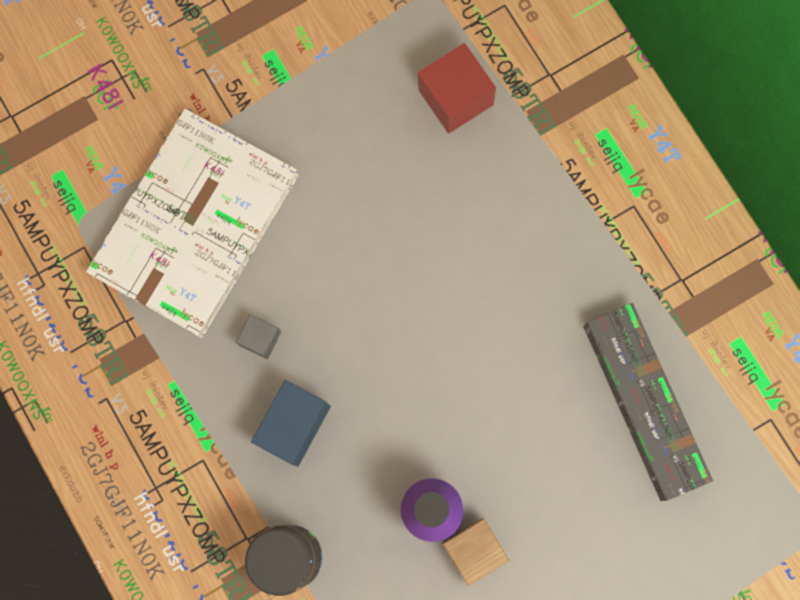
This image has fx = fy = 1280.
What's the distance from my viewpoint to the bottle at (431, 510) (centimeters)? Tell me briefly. The camera is 110 cm from the bottle at (431, 510).
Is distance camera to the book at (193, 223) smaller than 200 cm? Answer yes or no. Yes.
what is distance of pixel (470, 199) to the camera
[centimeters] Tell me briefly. Close to 129 cm.
